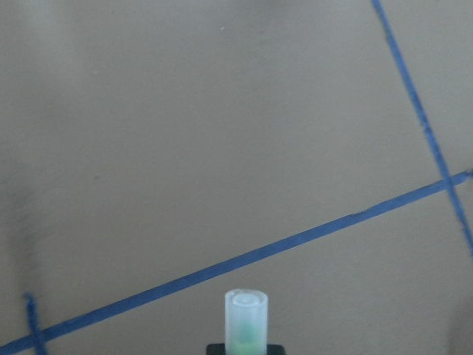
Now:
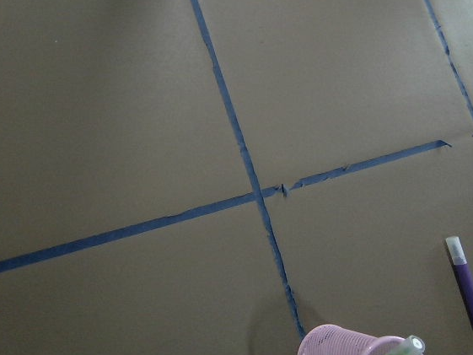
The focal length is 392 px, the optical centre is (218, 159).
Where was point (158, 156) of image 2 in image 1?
[338, 146]
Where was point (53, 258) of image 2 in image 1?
[245, 263]
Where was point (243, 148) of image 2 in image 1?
[427, 130]
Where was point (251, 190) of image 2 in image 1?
[440, 177]
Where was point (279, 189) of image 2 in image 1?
[471, 174]
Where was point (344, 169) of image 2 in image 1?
out of view
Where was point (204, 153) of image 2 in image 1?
[385, 139]
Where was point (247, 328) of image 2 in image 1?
[446, 331]
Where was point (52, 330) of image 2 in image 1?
hidden
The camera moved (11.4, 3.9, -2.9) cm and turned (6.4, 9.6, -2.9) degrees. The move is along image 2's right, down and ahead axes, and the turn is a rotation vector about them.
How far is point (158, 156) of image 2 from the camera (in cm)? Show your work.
In image 1: (338, 146)
Lens distortion: small
Without the rotation = (338, 146) rotated by (-6.4, -9.6, 2.9) degrees = (269, 194)
Parallax in x = 269 - 158 = 111 px
Pixels from centre = 269 - 218 = 51 px
Depth = (focal length * move right - pixels from centre * move ahead) / parallax = (392 * 11.4 - 51 * (-2.9)) / 111 = (4468.8 - (-147.9)) / 111 = 4616.7 / 111 = 41.6 cm
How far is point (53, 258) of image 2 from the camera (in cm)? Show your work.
In image 1: (245, 263)
Lens distortion: small
Without the rotation = (245, 263) rotated by (-6.4, -9.6, 2.9) degrees = (172, 312)
Parallax in x = 172 - 53 = 119 px
Pixels from centre = 172 - 218 = -46 px
Depth = (focal length * move right - pixels from centre * move ahead) / parallax = (392 * 11.4 - (-46) * (-2.9)) / 119 = (4468.8 - 133.4) / 119 = 4335.4 / 119 = 36.4 cm
